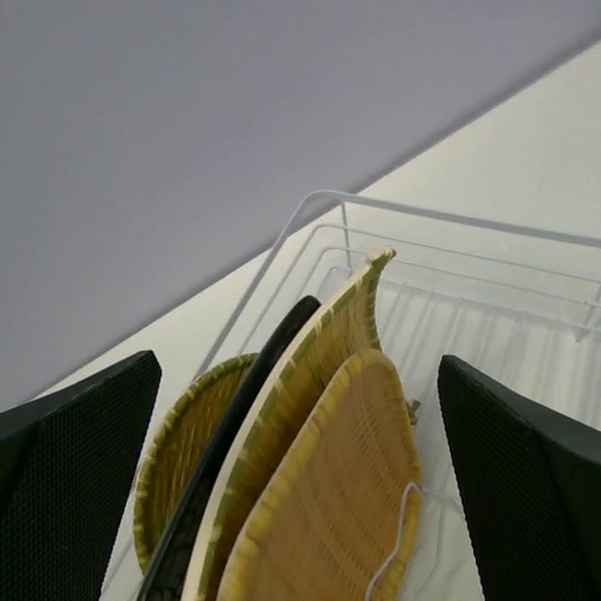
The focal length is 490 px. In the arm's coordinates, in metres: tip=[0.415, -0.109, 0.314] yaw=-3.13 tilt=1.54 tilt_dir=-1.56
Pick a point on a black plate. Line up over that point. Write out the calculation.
Black plate: at (248, 398)
Spot straight below the gripper: (376, 534)
Error right in the picture: about -0.040 m
Error up in the picture: about 0.025 m
Picture right, in the arm's axes = (cos(yaw), sin(yaw)) = (cos(-3.13), sin(-3.13)) = (-1.000, -0.012)
Picture up, in the arm's axes = (-sin(yaw), cos(yaw)) = (0.012, -1.000)
Move = error right * picture right + error up * picture up = -0.040 * (-1.000, -0.012) + 0.025 * (0.012, -1.000) = (0.040, -0.025) m
Goal = tip + move = (0.415, -0.109) + (0.040, -0.025) = (0.455, -0.134) m
Length of the move = sqrt(0.040^2 + (-0.025)^2) = 0.047 m
Lined up before moving (within 0.02 m)? 0.047 >= 0.02, so no
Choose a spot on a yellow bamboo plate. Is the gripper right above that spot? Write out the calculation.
Yellow bamboo plate: at (336, 338)
Spot straight below the gripper: (376, 534)
Error right in the picture: about -0.001 m
Error up in the picture: about 0.064 m
Picture right, in the arm's axes = (cos(yaw), sin(yaw)) = (cos(-3.13), sin(-3.13)) = (-1.000, -0.012)
Picture up, in the arm's axes = (-sin(yaw), cos(yaw)) = (0.012, -1.000)
Move = error right * picture right + error up * picture up = -0.001 * (-1.000, -0.012) + 0.064 * (0.012, -1.000) = (0.002, -0.064) m
Goal = tip + move = (0.415, -0.109) + (0.002, -0.064) = (0.417, -0.173) m
Length of the move = sqrt(0.002^2 + (-0.064)^2) = 0.064 m
Lined up (within 0.02 m)? 0.064 >= 0.02, so no
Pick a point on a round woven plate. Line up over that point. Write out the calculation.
Round woven plate: at (185, 437)
Spot straight below the gripper: (376, 534)
Error right in the picture: about -0.098 m
Error up in the picture: about 0.034 m
Picture right, in the arm's axes = (cos(yaw), sin(yaw)) = (cos(-3.13), sin(-3.13)) = (-1.000, -0.012)
Picture up, in the arm's axes = (-sin(yaw), cos(yaw)) = (0.012, -1.000)
Move = error right * picture right + error up * picture up = -0.098 * (-1.000, -0.012) + 0.034 * (0.012, -1.000) = (0.098, -0.033) m
Goal = tip + move = (0.415, -0.109) + (0.098, -0.033) = (0.513, -0.142) m
Length of the move = sqrt(0.098^2 + (-0.033)^2) = 0.103 m
Lined up before moving (within 0.02 m)? 0.103 >= 0.02, so no
